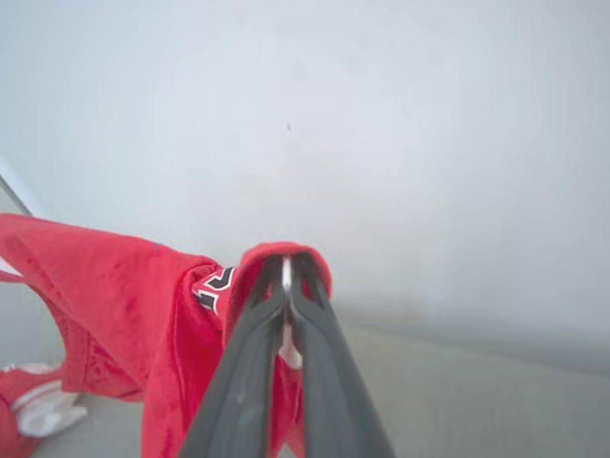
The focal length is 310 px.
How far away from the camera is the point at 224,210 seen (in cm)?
55.7

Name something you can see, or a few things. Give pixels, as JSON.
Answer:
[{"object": "black-and-white emblem", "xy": [213, 285]}]

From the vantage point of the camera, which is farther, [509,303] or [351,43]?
[509,303]

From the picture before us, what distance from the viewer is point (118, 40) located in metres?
0.451

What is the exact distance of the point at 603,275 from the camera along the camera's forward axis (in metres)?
0.333

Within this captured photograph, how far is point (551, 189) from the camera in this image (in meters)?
0.310

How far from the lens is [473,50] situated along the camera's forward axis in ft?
0.911

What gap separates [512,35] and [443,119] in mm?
87

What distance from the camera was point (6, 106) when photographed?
1.915 ft

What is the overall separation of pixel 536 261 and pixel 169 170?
1.882 ft

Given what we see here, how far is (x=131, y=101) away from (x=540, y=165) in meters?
0.581

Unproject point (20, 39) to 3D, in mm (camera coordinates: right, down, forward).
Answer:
(-501, -334, 506)

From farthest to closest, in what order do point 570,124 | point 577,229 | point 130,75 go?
point 130,75, point 577,229, point 570,124

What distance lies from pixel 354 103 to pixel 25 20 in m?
0.573

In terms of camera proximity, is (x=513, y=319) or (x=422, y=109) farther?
(x=513, y=319)

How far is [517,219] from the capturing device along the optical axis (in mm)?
342

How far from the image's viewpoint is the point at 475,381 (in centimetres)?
35.2

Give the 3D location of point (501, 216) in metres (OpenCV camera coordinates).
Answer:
(0.217, -0.014, 0.347)
